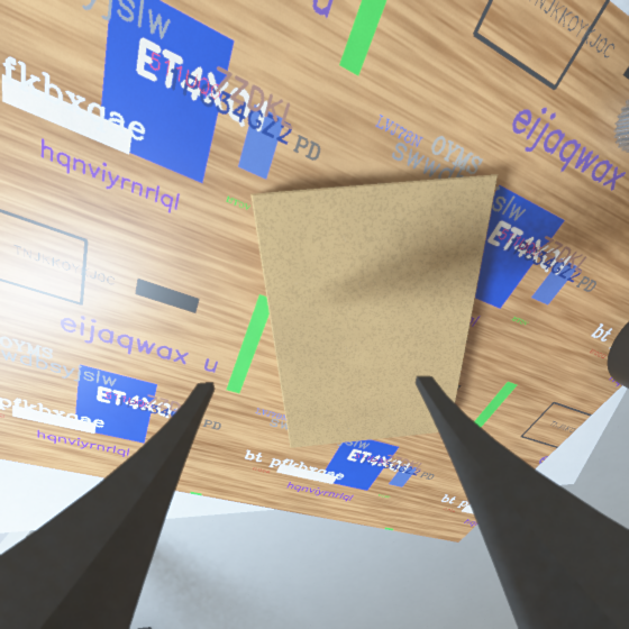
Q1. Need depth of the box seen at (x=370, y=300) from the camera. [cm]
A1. Approximately 15.4 centimetres.

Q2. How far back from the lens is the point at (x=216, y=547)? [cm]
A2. Approximately 150.3 centimetres.

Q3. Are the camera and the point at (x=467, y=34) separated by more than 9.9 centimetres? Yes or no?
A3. Yes.

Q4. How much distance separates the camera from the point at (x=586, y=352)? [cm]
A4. Approximately 20.6 centimetres.

